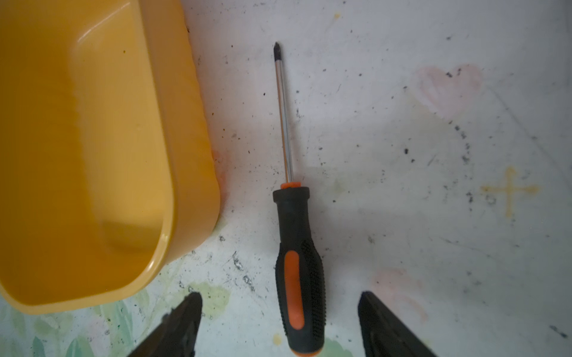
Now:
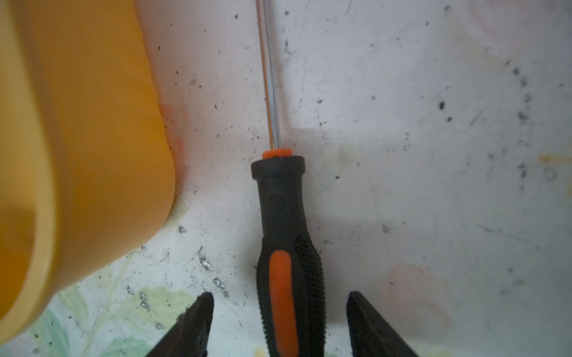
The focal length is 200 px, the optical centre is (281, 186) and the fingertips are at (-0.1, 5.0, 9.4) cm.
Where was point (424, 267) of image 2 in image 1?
[402, 269]
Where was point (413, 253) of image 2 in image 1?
[392, 258]
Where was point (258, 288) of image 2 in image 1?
[277, 284]
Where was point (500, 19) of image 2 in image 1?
[442, 94]
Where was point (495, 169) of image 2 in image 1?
[449, 196]
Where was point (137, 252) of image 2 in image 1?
[189, 255]
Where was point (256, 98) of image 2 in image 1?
[277, 147]
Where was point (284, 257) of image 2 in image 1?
[294, 255]
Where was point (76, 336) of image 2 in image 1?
[138, 321]
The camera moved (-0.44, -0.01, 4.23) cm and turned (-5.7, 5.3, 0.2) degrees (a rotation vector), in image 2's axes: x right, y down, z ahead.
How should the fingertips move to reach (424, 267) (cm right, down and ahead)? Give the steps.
Match in image 1: (402, 269)
Lens distortion: small
Corrected for the turn = (402, 269) rotated by (5.7, -5.3, -0.2) degrees = (375, 243)
Disparity in x = 375 - 424 = -49 px
Pixels from centre = 375 - 281 = 94 px
Depth = (focal length * move right - pixels from centre * move ahead) / disparity = (200 * (-0.44) - 94 * 4.23) / (-49) = (-88 - 397.62) / (-49) = -485.62 / (-49) = 9.9 cm
Right of the camera ≈ 7.1 cm
Down from the camera ≈ 3.7 cm
Offset = (right, down, depth) - fingertips = (7.1, 3.7, 9.9) - (-0.1, 5.0, 9.4) = (7.2, -1.3, 0.5) cm
Between the fingers? no
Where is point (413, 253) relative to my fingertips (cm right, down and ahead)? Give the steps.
Match in image 1: (392, 258)
Lens distortion: small
Corrected for the turn = (392, 258) rotated by (5.7, -5.3, -0.2) degrees = (366, 233)
Disparity in x = 366 - 413 = -47 px
Pixels from centre = 366 - 281 = 85 px
Depth = (focal length * move right - pixels from centre * move ahead) / disparity = (200 * (-0.44) - 85 * 4.23) / (-47) = (-88 - 359.55) / (-47) = -447.55 / (-47) = 9.5 cm
Right of the camera ≈ 6.3 cm
Down from the camera ≈ 3.0 cm
Offset = (right, down, depth) - fingertips = (6.3, 3.0, 9.5) - (-0.1, 5.0, 9.4) = (6.4, -2.0, 0.1) cm
Between the fingers? no
